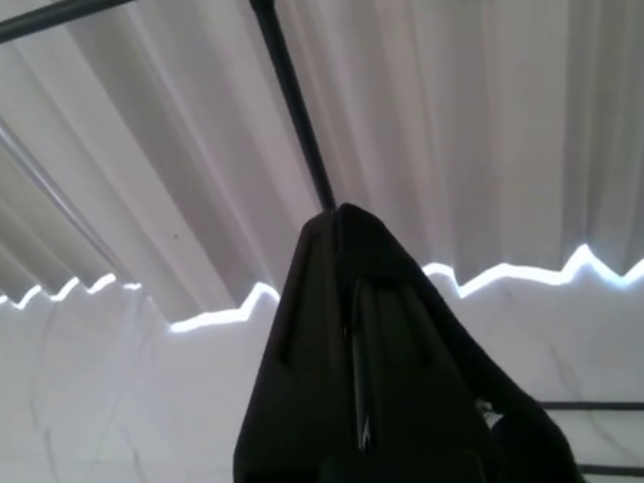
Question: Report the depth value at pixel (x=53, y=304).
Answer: 182.7 cm

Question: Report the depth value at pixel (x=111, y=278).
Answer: 182.8 cm

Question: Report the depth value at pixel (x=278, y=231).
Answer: 154.6 cm

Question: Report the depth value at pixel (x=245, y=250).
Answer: 159.0 cm

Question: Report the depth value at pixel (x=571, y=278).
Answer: 136.7 cm

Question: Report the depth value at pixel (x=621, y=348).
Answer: 120.3 cm

